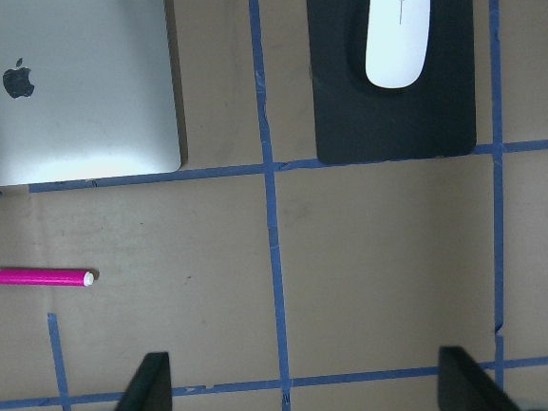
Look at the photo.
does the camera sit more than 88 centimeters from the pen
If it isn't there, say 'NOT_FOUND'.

no

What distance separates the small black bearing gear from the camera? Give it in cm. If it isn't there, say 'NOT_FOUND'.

NOT_FOUND

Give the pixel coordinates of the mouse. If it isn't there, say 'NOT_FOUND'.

(399, 28)

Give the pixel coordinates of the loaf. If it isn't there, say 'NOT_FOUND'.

NOT_FOUND

